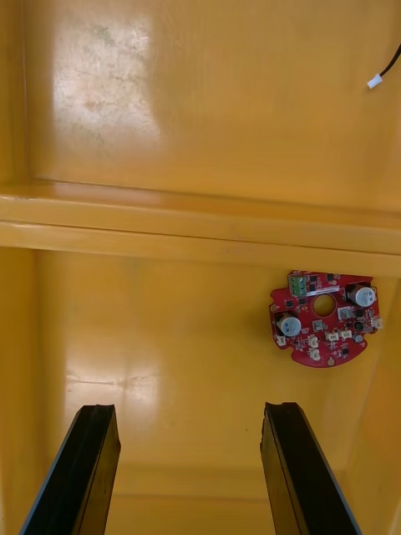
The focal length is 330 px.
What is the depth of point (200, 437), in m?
0.312
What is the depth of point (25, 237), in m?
0.191
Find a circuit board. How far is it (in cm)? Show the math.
Location: (294, 318)
Opposite edges: (270, 316), (381, 324)
Size in pixels = √((381 - 270)² + (324 - 316)²) = 111 px
True size ≈ 9.2 cm
Depth = focal length · true size / size in pixels = 330 · 9.2 / 111 = 27.4 cm
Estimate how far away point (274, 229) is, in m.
0.194
